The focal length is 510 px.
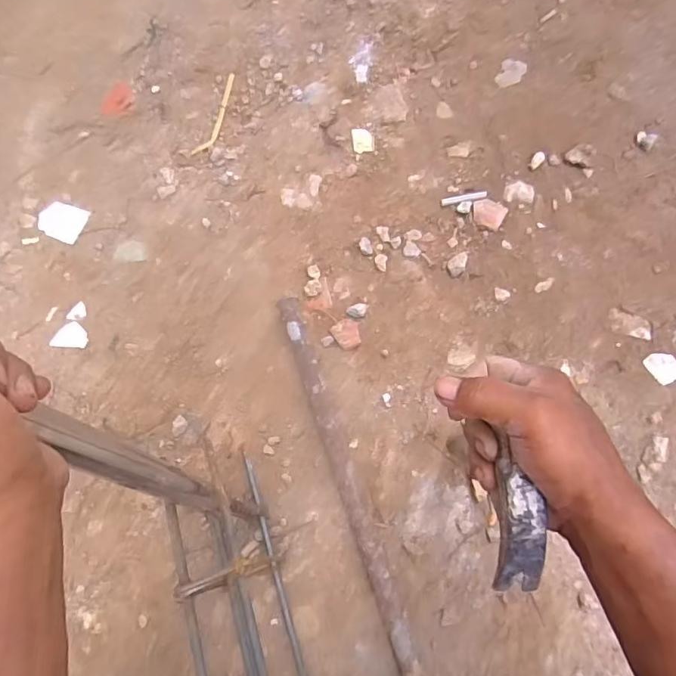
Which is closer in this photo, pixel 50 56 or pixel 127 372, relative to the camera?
pixel 127 372

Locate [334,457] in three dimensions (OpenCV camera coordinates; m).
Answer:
(-0.004, 0.127, 0.544)

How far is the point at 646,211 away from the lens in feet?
2.204

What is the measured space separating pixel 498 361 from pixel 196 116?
603 millimetres

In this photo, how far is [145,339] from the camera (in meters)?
0.619

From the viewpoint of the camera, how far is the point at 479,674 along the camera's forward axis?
0.504 m

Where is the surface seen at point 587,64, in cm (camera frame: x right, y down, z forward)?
(36.8, -40.4, 74.9)

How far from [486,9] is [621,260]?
44.5cm

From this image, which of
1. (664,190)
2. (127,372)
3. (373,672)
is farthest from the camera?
(664,190)

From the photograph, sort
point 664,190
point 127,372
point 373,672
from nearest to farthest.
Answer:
1. point 373,672
2. point 127,372
3. point 664,190

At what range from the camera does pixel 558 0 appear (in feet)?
2.586

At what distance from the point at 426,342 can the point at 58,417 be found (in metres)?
0.422

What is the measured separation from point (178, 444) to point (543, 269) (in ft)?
1.603

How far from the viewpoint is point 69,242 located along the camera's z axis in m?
0.659

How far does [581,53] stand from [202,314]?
67.4 centimetres

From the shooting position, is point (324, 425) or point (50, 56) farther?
point (50, 56)

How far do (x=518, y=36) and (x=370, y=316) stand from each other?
1.662 ft

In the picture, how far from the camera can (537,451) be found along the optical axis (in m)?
0.266

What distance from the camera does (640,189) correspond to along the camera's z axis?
68.5 cm

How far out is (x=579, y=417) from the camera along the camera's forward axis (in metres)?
0.274

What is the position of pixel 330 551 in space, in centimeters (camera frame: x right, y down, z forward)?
(-0.8, 22.4, 53.3)

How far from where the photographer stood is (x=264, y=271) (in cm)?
64.4
